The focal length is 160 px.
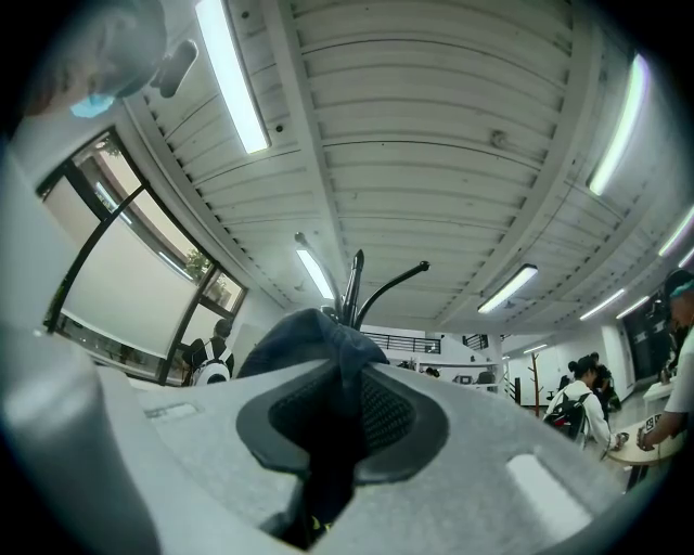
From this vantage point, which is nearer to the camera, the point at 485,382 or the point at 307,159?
the point at 307,159

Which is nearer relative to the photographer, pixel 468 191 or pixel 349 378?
pixel 349 378

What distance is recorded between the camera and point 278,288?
3465 millimetres

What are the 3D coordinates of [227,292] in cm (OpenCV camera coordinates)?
(-228.0, 27.4, 262.2)

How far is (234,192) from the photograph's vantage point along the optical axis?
4.903 feet

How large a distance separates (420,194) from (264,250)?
88.53 inches

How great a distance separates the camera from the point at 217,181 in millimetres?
1375

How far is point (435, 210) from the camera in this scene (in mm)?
1342

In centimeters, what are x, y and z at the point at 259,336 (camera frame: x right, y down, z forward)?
(-157.5, 103.8, 256.1)

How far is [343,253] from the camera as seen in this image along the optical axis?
1960 millimetres

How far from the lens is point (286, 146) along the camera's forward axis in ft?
3.478

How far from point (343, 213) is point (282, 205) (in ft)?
2.166

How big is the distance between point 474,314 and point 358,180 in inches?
119.86

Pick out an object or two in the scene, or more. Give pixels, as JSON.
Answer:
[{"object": "cloth", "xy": [313, 338]}]

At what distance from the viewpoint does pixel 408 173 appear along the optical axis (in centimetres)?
113.2

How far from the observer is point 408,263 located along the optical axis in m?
2.014

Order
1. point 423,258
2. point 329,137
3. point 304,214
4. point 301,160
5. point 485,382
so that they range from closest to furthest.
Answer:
1. point 329,137
2. point 301,160
3. point 304,214
4. point 423,258
5. point 485,382

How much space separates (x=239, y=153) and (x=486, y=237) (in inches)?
101.65
